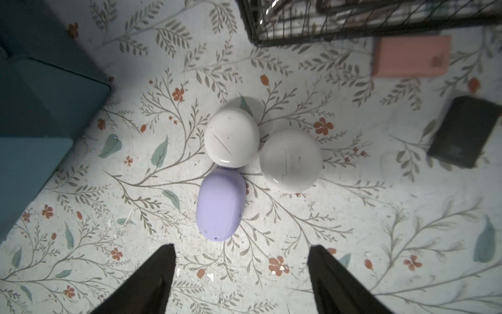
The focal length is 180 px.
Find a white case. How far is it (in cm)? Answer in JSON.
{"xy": [231, 137], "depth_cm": 14.6}
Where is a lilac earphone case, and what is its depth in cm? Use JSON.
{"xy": [221, 204], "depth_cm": 14.4}
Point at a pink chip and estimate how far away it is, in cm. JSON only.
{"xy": [410, 55], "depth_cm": 12.8}
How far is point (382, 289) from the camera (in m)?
0.150
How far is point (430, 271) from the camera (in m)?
0.142
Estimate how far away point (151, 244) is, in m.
0.190
